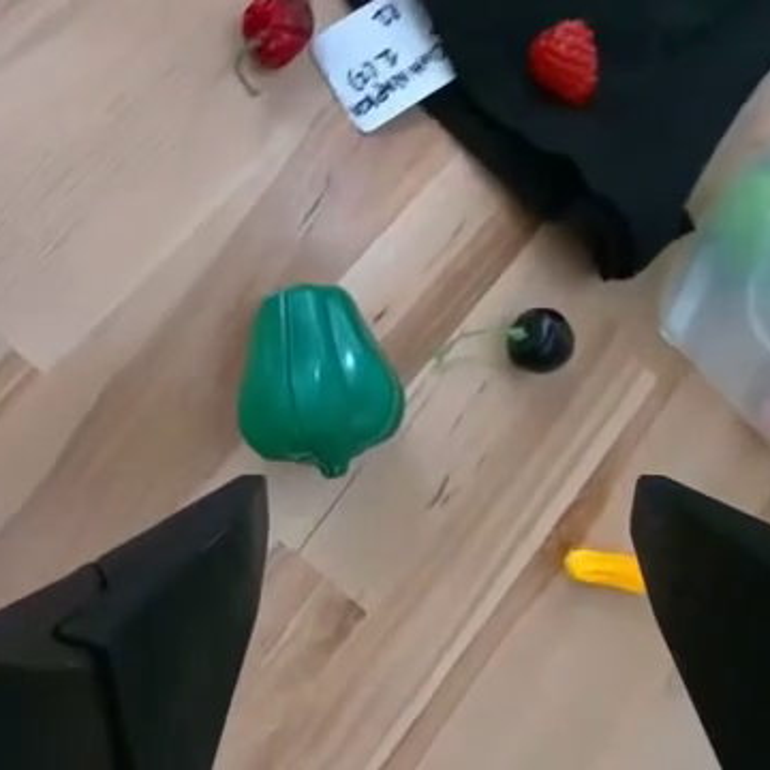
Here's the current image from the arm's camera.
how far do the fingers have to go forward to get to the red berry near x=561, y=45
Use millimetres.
181 millimetres
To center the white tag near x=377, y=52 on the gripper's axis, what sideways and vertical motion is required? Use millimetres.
left by 19 millimetres; up by 84 millimetres
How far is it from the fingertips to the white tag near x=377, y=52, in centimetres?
18.6 centimetres
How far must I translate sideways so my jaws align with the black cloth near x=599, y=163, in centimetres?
right by 6.3 centimetres
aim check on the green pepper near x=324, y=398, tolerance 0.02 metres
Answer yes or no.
no
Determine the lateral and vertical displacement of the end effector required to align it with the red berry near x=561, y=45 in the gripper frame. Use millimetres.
right by 47 millimetres; up by 88 millimetres
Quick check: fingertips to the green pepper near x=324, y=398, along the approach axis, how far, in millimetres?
89 millimetres
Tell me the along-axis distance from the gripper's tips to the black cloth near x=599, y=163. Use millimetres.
176 millimetres
